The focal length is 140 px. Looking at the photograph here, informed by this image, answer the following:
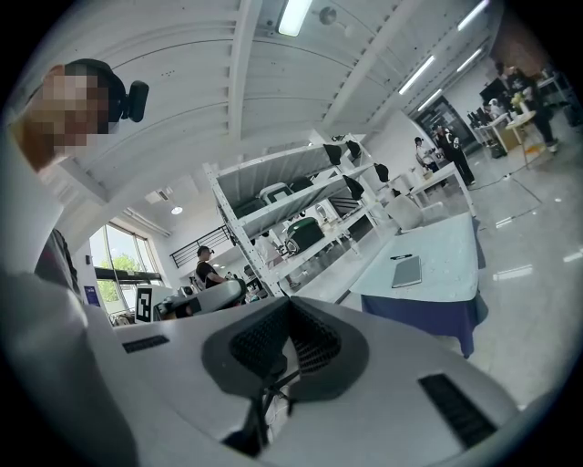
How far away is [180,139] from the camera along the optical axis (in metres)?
1.256

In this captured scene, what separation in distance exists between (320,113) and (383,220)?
2360mm

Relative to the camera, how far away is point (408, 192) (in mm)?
3989

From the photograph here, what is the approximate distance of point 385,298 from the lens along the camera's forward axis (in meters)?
0.615

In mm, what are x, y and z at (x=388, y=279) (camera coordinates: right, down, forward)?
(555, 285, 668)

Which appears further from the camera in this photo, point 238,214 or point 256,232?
point 256,232

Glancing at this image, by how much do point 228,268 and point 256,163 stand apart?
5961 millimetres

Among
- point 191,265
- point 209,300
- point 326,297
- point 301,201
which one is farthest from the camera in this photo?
point 191,265

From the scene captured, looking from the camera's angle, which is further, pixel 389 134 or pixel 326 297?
pixel 389 134

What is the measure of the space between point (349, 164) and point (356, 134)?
1959mm

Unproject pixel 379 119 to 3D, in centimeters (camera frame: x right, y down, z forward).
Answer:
(262.6, -328.3, 303.8)

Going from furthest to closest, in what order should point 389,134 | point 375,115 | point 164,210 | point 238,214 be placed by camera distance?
1. point 164,210
2. point 389,134
3. point 375,115
4. point 238,214

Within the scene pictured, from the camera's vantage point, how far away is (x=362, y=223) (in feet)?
14.593

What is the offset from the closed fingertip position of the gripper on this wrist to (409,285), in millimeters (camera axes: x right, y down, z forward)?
(572, 212, 408)

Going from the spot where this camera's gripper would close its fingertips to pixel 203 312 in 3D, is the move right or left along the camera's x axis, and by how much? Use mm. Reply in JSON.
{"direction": "left", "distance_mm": 106}

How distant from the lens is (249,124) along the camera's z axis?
1.698 meters

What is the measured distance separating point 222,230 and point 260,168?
5.596m

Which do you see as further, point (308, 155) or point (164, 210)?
point (164, 210)

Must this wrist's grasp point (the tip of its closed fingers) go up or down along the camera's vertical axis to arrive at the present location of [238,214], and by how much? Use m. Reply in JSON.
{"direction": "up", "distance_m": 0.172}

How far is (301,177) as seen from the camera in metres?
1.404

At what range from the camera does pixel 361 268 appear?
103.9 centimetres

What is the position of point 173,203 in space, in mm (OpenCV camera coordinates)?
(-4788, -1051, 4530)

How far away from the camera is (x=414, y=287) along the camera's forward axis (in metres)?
0.480

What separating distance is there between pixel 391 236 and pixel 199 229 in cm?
710.6

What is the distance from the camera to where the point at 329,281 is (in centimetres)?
118.1

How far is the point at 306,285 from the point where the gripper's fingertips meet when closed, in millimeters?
1431

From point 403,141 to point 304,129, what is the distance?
13.093ft
